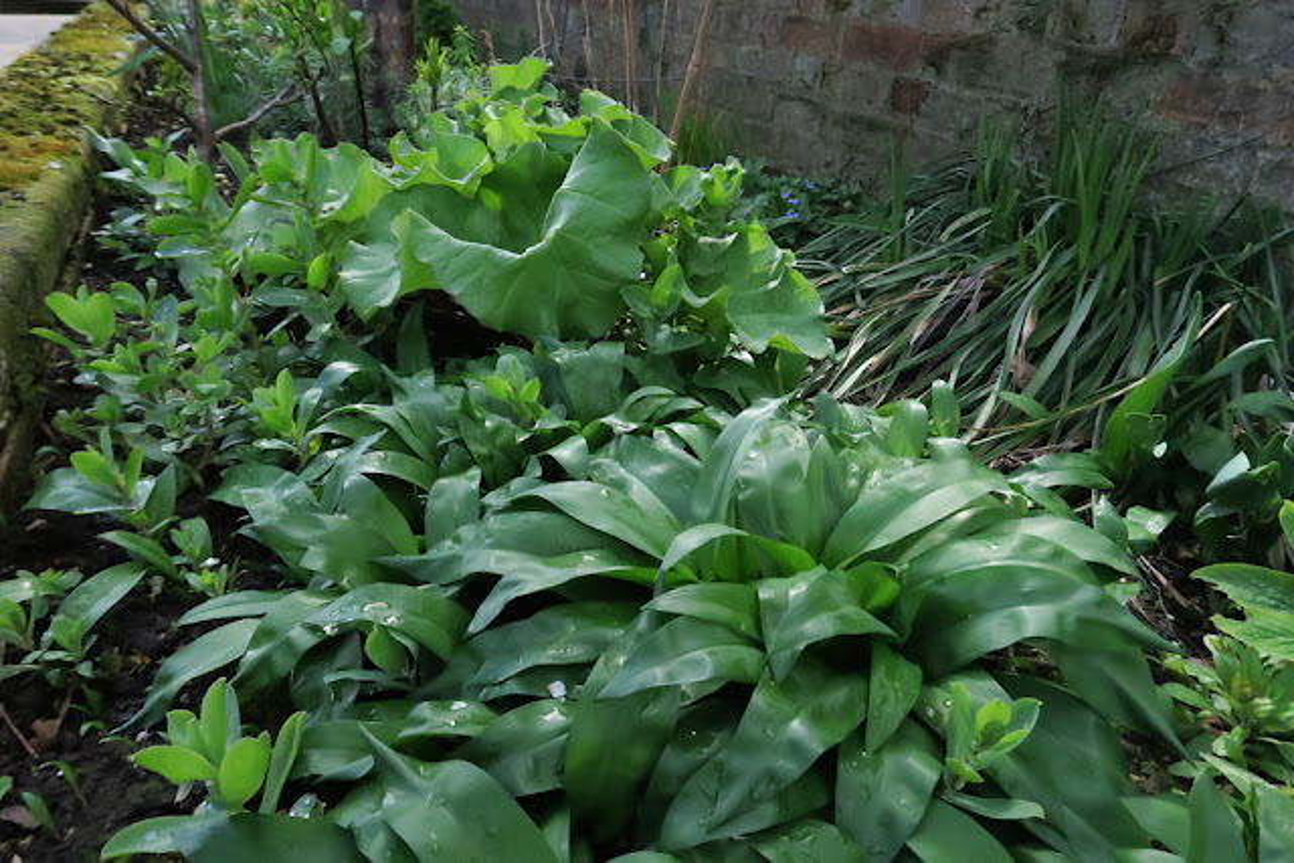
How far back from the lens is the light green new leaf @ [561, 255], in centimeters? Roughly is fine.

150 centimeters or so.

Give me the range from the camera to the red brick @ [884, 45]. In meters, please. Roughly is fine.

Somewhere near 2.50 meters.

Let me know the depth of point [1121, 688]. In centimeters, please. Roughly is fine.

110 centimeters, roughly.

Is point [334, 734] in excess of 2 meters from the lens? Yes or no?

No.

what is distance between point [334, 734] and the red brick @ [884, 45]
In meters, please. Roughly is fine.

~2.16 meters

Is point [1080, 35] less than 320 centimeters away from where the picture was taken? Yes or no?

Yes.

